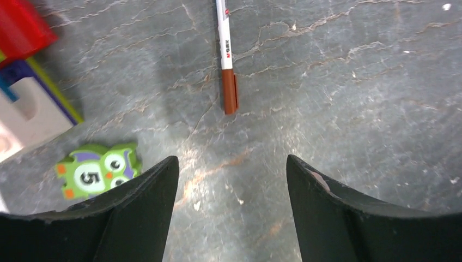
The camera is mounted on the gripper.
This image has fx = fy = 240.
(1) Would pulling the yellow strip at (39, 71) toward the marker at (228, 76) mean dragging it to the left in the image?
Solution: No.
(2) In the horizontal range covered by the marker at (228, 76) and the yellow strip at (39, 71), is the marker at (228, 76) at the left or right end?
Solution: Right.
